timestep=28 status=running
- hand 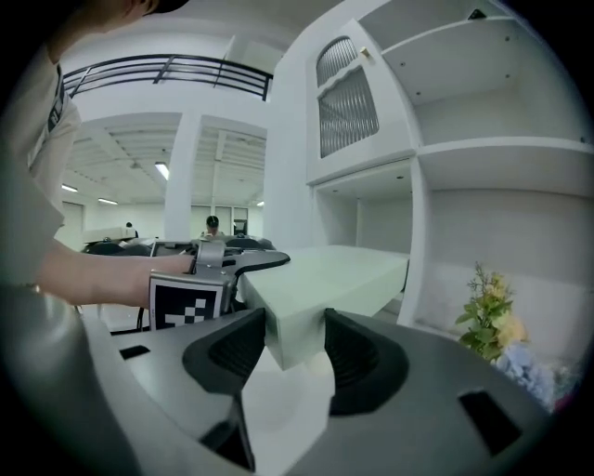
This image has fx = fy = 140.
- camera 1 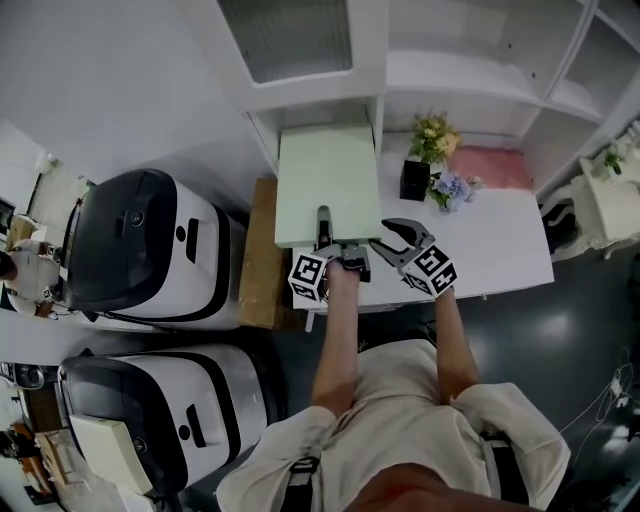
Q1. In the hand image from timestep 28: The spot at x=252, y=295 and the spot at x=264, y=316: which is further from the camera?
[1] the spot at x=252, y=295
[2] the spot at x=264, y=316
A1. 1

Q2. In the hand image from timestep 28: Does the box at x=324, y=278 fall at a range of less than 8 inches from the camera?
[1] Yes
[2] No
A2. 1

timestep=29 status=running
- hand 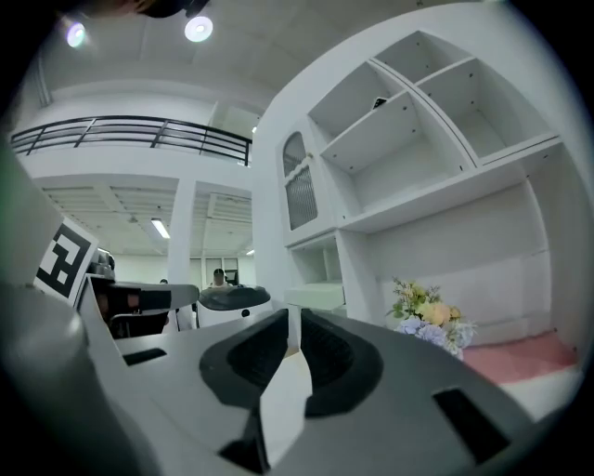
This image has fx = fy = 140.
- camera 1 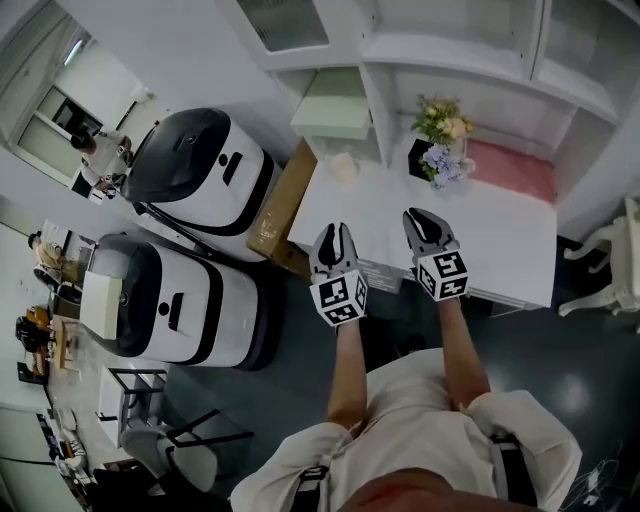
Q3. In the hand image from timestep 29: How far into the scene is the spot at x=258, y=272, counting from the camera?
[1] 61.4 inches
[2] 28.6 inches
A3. 1

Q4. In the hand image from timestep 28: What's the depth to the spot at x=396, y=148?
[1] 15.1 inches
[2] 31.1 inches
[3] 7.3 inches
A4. 3

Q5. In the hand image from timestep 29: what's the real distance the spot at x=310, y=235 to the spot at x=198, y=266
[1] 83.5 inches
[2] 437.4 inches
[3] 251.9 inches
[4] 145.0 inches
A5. 3

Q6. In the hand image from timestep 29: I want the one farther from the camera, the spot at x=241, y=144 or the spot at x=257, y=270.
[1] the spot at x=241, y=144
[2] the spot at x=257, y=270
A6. 1

